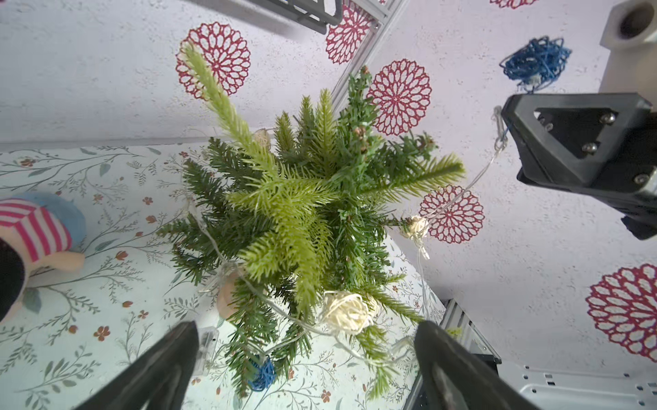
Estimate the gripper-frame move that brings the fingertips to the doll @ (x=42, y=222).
left by 33.3 cm, then down by 6.0 cm, then forward by 17.9 cm
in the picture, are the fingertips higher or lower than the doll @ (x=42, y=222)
lower
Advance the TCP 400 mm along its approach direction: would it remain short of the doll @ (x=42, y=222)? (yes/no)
no
